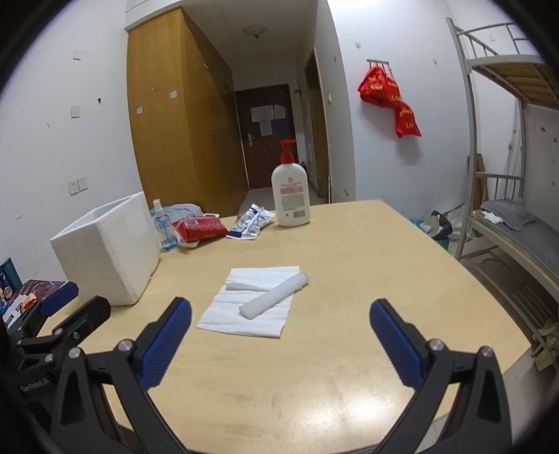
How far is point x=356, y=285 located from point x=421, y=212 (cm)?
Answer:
~187.7 cm
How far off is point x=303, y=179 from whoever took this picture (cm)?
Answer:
~46.5 cm
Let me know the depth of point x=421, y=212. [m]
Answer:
~1.686 m
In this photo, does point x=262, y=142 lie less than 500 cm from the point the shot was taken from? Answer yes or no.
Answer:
yes
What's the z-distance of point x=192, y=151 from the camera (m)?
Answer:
~1.559 m
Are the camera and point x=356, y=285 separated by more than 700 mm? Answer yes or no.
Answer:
no
